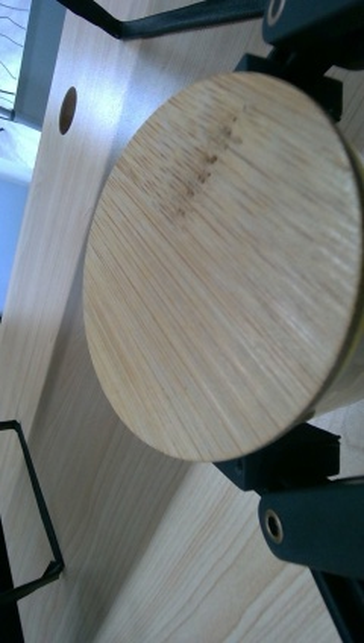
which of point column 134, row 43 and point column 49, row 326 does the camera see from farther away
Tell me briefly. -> Point column 49, row 326 sits farther back.
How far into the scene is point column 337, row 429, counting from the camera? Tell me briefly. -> Its depth is about 128mm.
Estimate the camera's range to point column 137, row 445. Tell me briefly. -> Around 236mm.
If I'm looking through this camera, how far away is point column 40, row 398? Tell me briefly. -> 388mm, roughly.
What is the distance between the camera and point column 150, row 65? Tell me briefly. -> Somewhere near 247mm.
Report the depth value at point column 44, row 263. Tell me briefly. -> That's 399mm.
